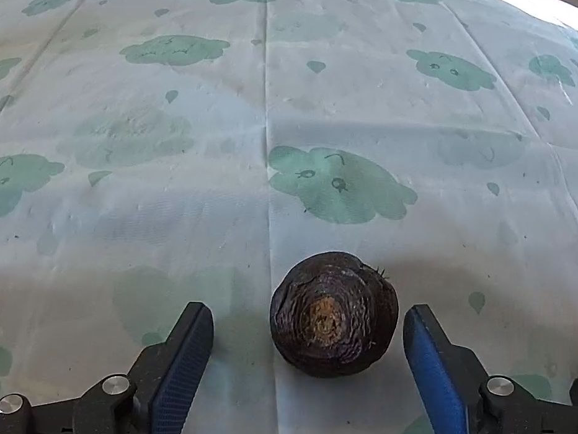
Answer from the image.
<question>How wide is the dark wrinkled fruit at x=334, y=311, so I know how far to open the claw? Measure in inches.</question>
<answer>about 1.4 in</answer>
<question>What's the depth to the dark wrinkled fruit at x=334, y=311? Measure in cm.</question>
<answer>about 10.5 cm</answer>
